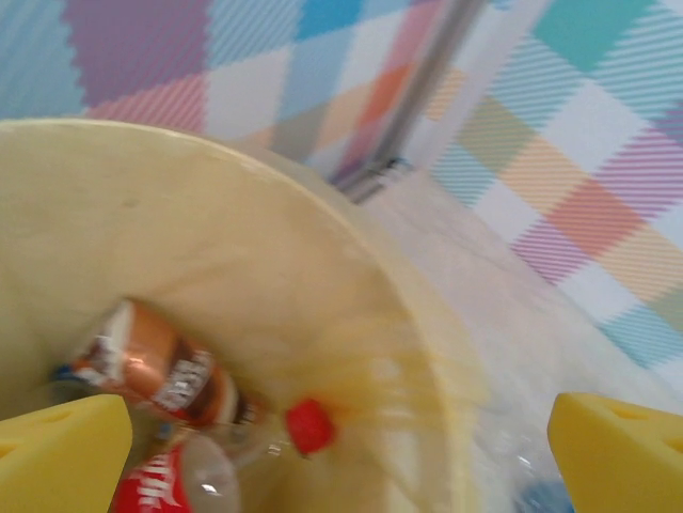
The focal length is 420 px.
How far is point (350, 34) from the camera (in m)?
0.400
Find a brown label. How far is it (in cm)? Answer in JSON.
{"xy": [159, 374], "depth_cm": 27.9}
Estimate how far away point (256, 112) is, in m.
0.381
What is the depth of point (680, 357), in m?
0.573
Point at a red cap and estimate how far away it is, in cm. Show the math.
Position in the image: (308, 425)
Endpoints: (298, 403), (321, 449)
Span in the image = sqrt((321 - 298)^2 + (449 - 403)^2) = 51 px
Physical span: about 3.0 cm
Distance from the camera = focal length * physical span / span in the image = 420 * 3.0 / 51 = 24.7 cm
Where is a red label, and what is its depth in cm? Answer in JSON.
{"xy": [159, 486], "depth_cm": 23.4}
